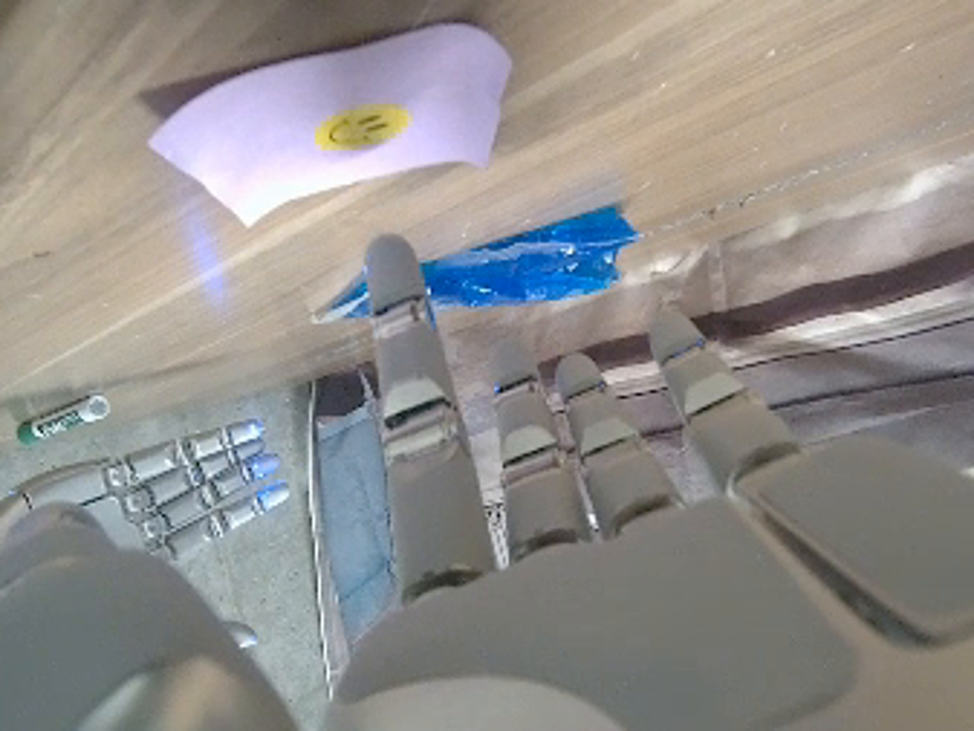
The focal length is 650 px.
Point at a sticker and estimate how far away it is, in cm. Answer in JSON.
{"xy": [359, 125], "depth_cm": 16.2}
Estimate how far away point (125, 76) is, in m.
0.117
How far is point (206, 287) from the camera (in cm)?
28.8
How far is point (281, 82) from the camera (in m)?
0.131
